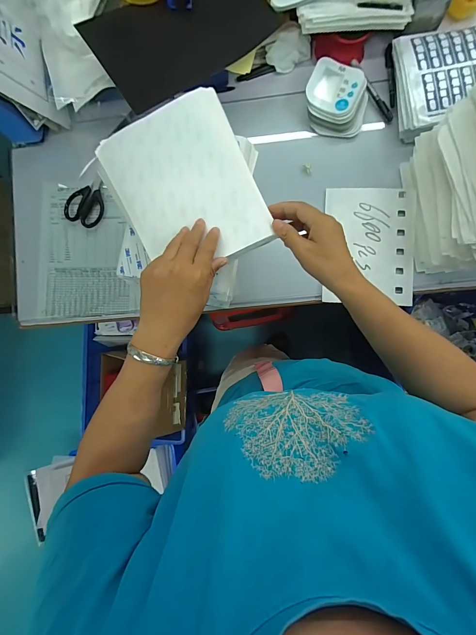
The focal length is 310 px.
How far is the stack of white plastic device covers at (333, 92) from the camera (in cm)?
60.8
